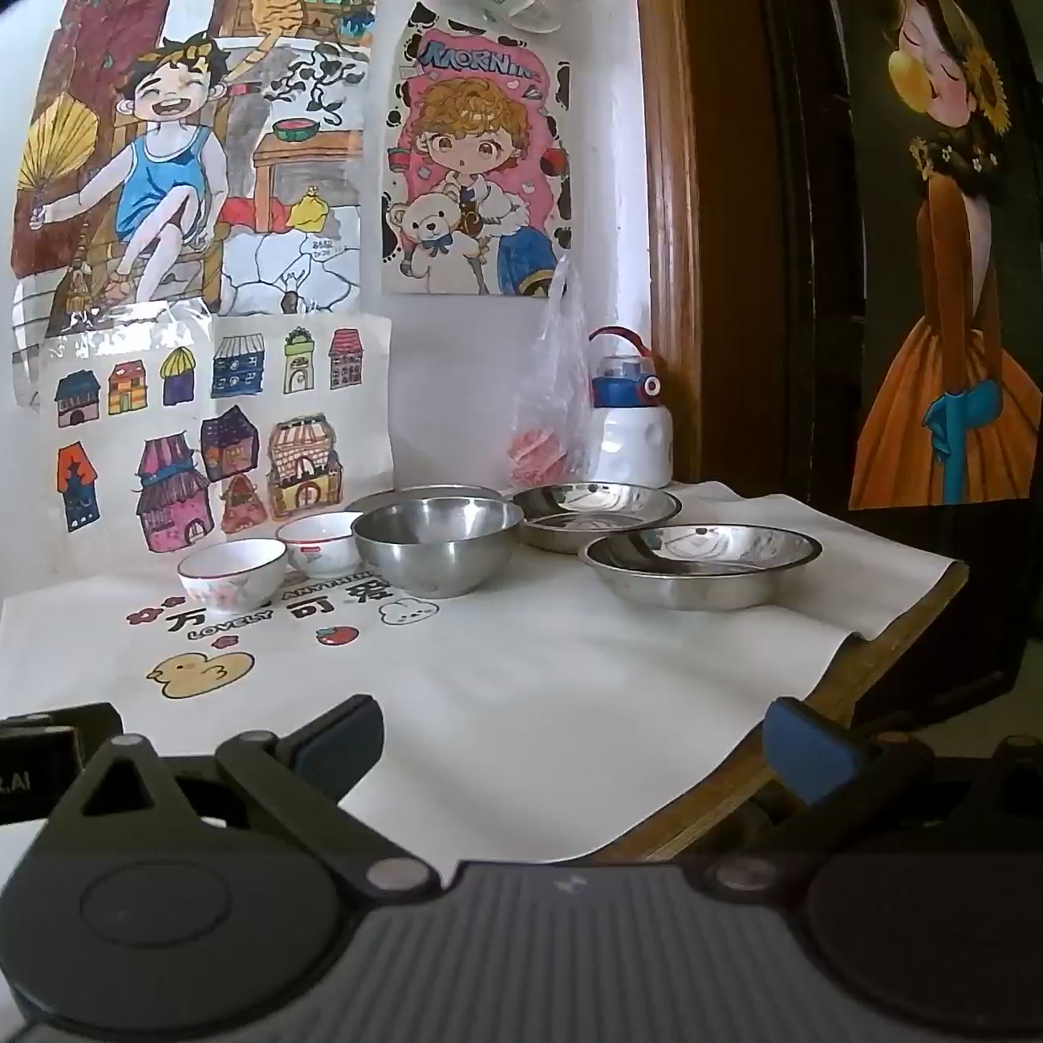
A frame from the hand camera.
Query: Order the deep steel bowl at column 444, row 545 and the plastic bag at column 550, row 407 by distance to the camera: which is closest?
Result: Going with the deep steel bowl.
Query: For a two-finger grasp, how wide is the deep steel bowl at column 444, row 545?
Result: Close to 109mm.
Query: How far are the deep steel bowl at column 444, row 545 and the plastic bag at column 550, row 407 from each other?
Result: 303mm or so.
